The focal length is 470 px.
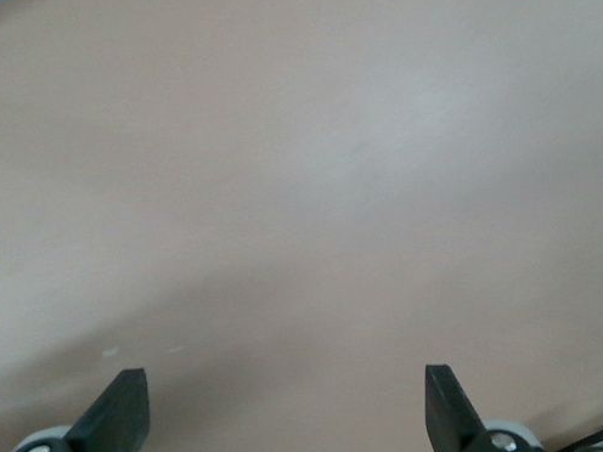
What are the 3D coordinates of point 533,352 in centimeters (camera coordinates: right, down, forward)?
(24.9, 13.7, 50.1)

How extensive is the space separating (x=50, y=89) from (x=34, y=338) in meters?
0.251

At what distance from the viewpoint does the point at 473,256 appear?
0.494 m

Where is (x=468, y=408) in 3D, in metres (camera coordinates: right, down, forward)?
(0.043, 0.047, 0.121)

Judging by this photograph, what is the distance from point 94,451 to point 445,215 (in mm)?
429

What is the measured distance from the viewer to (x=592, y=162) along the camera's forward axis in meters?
0.494

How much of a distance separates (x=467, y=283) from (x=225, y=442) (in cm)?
30.1

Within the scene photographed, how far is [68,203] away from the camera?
480mm

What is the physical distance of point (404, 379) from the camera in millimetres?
498

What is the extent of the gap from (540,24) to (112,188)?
48.4 centimetres

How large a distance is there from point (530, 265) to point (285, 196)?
27.3cm

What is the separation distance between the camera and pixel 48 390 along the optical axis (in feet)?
1.595

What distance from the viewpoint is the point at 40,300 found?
483mm

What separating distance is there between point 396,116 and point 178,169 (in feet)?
0.764

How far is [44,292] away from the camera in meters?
0.483

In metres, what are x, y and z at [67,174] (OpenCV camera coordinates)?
(-0.235, -0.053, 0.479)

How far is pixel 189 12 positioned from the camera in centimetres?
47.5

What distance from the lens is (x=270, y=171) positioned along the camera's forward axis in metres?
0.485
